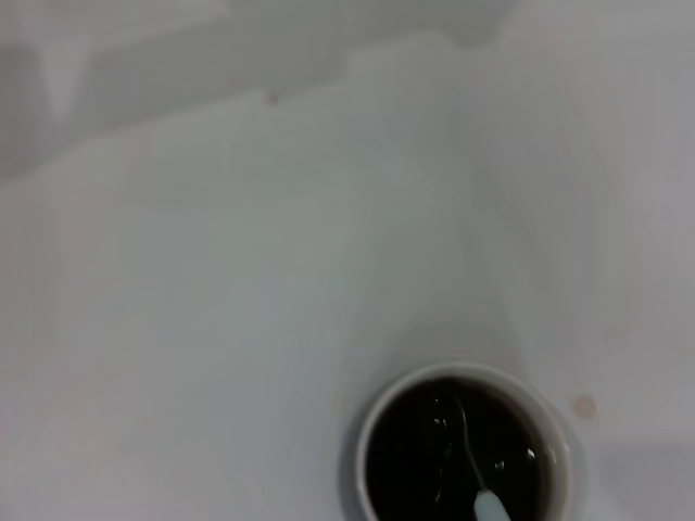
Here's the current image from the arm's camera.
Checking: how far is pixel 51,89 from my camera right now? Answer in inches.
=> 15.5 in
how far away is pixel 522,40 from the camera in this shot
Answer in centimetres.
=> 41.5 cm
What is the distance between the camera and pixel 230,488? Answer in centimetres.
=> 31.3 cm
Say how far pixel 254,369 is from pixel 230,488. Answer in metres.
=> 0.057 m
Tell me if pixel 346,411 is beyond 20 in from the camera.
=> No
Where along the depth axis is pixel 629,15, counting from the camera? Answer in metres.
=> 0.425 m
